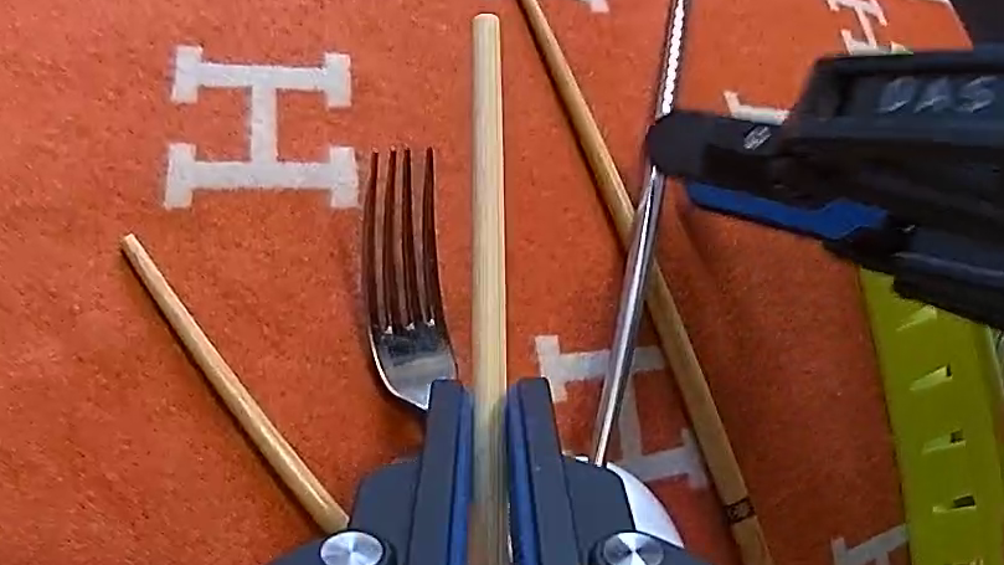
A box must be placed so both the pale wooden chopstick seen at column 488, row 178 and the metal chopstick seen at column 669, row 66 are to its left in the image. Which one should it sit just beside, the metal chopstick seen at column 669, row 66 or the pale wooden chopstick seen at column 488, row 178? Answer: the metal chopstick
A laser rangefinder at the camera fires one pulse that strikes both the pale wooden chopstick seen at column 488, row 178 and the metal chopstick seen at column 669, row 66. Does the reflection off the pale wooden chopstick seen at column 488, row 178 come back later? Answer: no
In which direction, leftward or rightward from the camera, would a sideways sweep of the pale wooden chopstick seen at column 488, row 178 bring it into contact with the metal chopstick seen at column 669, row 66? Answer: rightward
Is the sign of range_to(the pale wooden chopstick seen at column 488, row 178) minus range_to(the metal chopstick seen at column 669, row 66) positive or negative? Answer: negative
